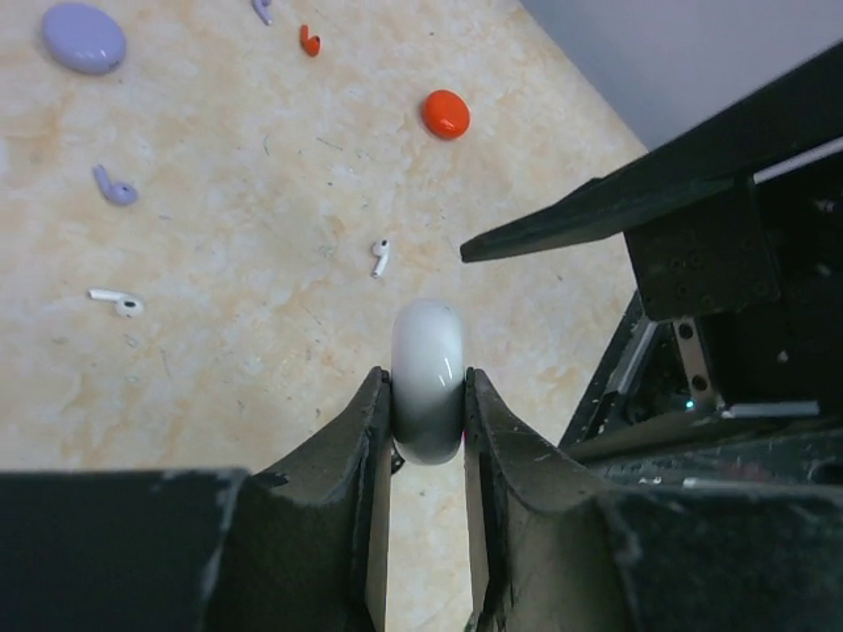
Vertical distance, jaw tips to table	23.9 cm
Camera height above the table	36.8 cm
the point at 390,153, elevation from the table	0.0 cm
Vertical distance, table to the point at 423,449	24.4 cm
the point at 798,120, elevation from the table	31.9 cm
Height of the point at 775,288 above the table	29.0 cm
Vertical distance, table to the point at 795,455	29.3 cm
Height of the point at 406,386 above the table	25.0 cm
